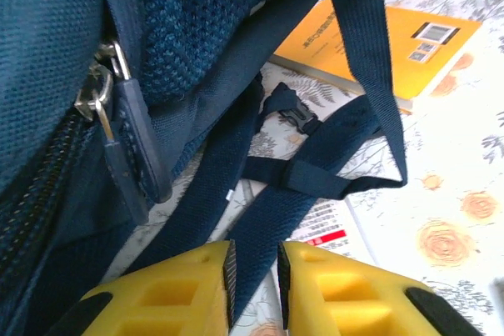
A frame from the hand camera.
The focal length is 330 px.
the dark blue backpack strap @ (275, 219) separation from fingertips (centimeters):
18.5
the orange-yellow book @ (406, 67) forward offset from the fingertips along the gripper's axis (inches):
10.4
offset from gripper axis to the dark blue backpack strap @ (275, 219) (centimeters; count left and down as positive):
(-1.7, 11.1)
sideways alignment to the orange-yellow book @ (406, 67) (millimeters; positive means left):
-158
